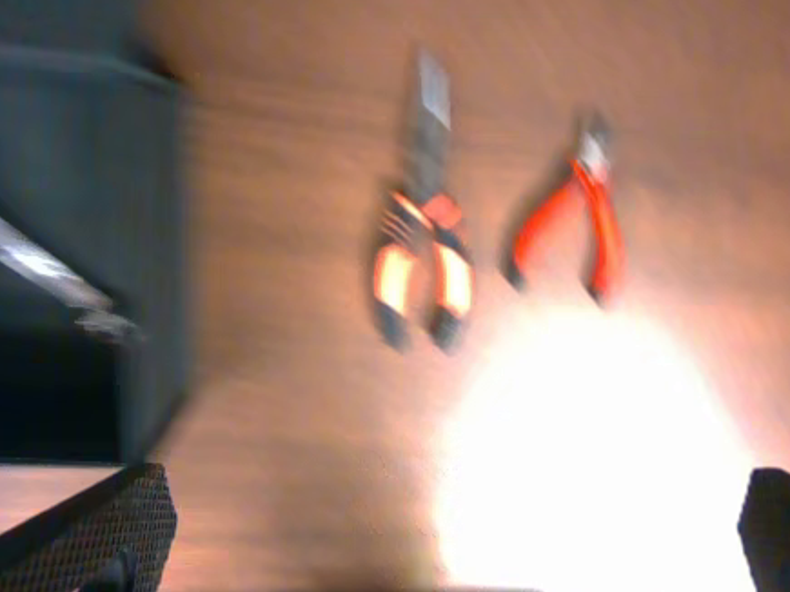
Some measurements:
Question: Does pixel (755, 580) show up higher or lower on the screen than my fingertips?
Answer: lower

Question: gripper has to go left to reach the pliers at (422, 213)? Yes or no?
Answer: yes

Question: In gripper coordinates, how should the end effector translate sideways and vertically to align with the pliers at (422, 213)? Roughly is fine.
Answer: left: 2 cm, then down: 4 cm

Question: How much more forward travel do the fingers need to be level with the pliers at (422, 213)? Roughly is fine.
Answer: 26 cm

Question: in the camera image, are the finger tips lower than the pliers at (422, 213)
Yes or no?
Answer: yes

